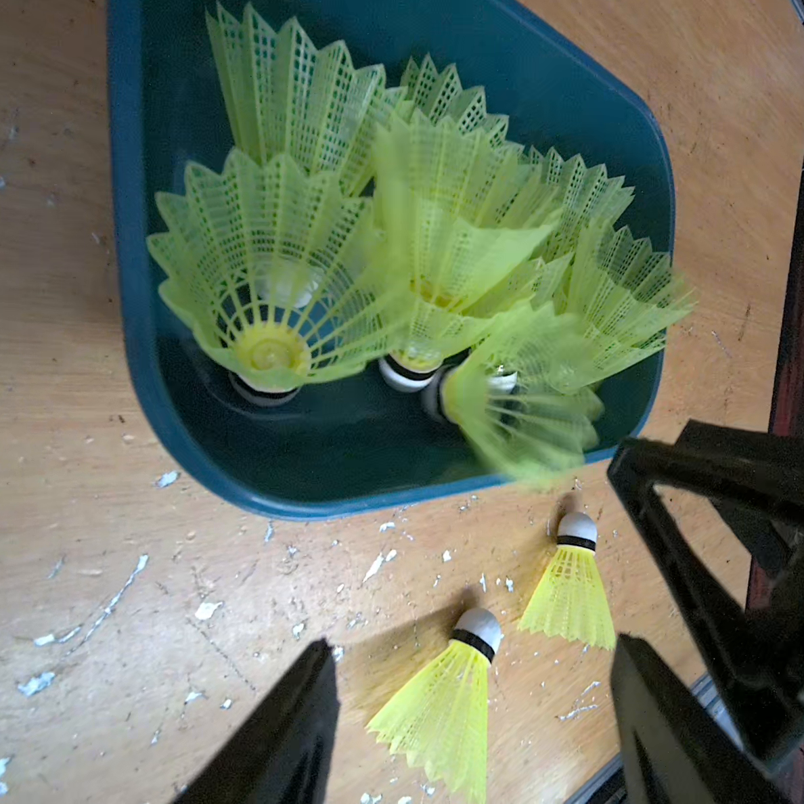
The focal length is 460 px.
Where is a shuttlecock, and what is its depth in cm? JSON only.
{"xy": [567, 610], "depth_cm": 28.1}
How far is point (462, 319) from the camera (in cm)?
15.7
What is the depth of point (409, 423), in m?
0.221
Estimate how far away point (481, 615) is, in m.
0.265
